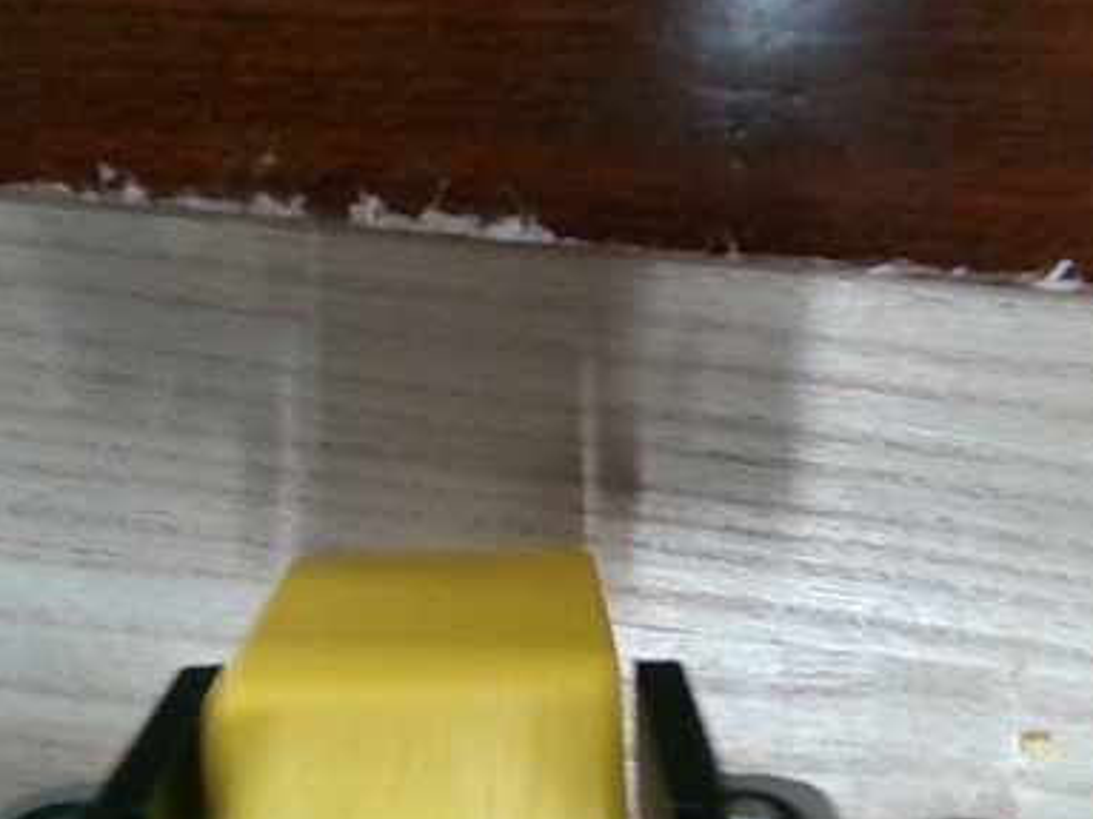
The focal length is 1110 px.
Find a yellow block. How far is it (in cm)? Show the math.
Location: (412, 763)
Edge pixels: (207, 780), (623, 767)
Span in the image = sqrt((623 - 207)^2 + (780 - 767)^2) = 416 px
Physical span: about 5.0 cm
Distance from the camera = focal length * physical span / span in the image = 1110 * 5.0 / 416 = 13.3 cm
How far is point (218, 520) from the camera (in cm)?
19.8
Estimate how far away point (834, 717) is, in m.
0.190
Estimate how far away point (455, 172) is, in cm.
10.8
